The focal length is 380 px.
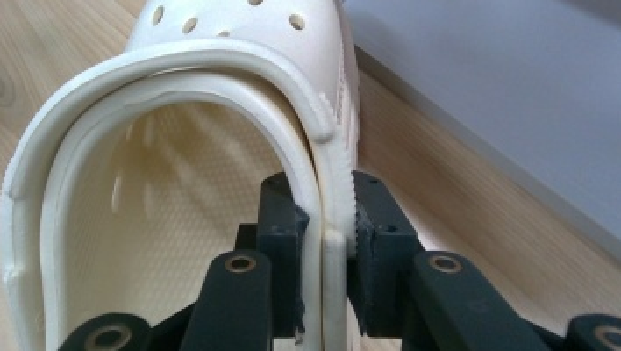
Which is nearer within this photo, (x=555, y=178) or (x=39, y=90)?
(x=555, y=178)

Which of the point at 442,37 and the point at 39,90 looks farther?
the point at 39,90

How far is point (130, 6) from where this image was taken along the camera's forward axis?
0.257m

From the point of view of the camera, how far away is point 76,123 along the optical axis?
0.273 ft

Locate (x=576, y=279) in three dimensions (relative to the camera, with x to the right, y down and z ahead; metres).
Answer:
(0.109, 0.043, 0.162)

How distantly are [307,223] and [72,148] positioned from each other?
0.186ft

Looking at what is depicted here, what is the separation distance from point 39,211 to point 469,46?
20.5cm

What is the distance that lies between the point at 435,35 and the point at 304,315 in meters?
0.180

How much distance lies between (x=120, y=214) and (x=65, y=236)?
0.149ft

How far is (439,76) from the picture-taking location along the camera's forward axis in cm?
20.1

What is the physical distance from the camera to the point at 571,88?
0.625 ft

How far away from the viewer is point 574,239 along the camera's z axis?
0.169m

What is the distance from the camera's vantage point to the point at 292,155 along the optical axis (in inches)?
3.25

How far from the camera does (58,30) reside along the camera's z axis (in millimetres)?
254

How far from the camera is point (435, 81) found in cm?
20.0

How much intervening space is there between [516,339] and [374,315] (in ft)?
0.095

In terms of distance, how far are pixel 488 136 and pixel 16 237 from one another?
18.6 cm

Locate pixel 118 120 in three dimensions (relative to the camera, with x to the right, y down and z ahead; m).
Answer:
(-0.044, -0.013, 0.085)

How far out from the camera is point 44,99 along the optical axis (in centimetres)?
23.0

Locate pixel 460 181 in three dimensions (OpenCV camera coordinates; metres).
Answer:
(0.070, 0.003, 0.184)

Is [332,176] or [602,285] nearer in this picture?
[332,176]

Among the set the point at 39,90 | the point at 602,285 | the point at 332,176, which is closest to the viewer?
the point at 332,176

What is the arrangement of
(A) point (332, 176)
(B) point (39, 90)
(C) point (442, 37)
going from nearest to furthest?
(A) point (332, 176), (C) point (442, 37), (B) point (39, 90)
